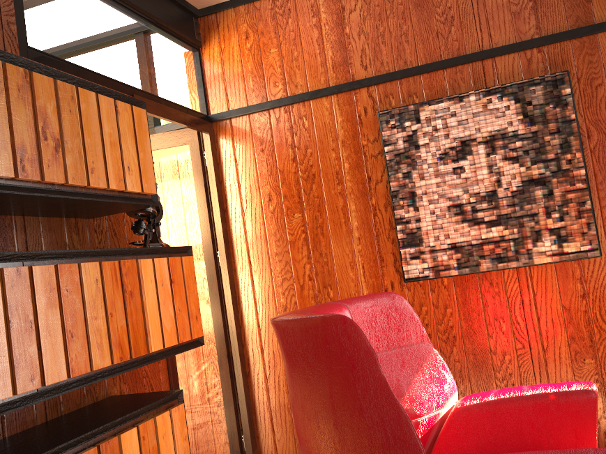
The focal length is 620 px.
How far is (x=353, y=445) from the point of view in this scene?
4.06 ft

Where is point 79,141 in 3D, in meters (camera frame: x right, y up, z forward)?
(-0.67, 0.26, 1.88)

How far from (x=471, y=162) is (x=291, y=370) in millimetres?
1882

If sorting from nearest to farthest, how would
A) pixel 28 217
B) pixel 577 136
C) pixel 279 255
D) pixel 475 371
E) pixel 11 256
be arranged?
pixel 11 256 → pixel 28 217 → pixel 577 136 → pixel 475 371 → pixel 279 255

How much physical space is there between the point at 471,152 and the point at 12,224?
2009 mm

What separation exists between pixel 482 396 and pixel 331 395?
22.5 inches

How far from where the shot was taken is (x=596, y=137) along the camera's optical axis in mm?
2818

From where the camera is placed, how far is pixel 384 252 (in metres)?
3.14

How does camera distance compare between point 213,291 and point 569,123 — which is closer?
point 569,123

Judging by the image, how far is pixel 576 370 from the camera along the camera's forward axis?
284cm

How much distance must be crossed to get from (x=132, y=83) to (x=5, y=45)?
0.76 m

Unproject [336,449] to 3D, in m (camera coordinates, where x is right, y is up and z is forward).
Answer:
(0.07, -0.46, 1.28)

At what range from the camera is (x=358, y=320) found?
1.64m

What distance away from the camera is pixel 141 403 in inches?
81.5

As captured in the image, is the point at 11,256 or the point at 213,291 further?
the point at 213,291

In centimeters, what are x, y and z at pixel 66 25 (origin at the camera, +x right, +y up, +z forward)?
(-93, 79, 245)

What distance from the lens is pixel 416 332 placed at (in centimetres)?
171

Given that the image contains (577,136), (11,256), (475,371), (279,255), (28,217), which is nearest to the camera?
(11,256)

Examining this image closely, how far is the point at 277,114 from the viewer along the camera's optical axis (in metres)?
3.34

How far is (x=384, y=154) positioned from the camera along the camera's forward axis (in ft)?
10.2

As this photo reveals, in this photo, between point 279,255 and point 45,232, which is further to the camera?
point 279,255

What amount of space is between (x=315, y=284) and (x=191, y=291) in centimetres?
103

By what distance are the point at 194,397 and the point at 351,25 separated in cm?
216
